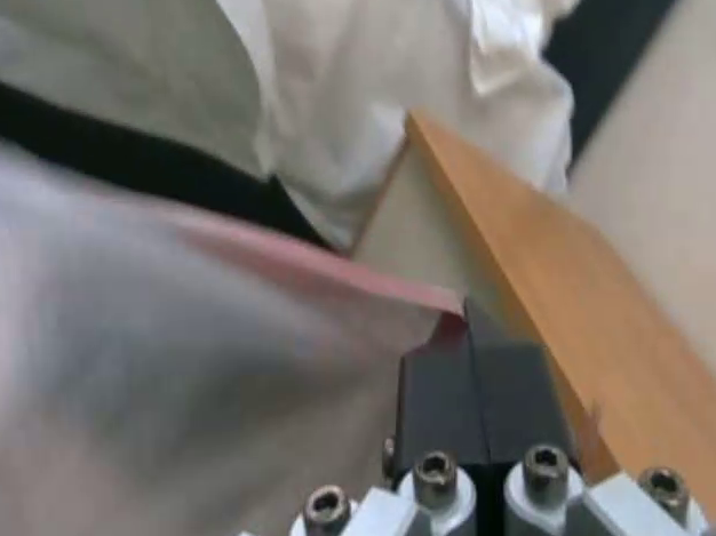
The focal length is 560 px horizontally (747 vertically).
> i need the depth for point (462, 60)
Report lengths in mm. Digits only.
611
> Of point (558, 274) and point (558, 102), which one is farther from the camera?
point (558, 102)
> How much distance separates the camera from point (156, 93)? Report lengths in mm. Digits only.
472
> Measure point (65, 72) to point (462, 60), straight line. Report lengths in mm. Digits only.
379
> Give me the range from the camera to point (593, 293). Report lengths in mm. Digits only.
479
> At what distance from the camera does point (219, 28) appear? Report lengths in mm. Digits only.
435
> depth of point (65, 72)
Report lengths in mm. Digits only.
456
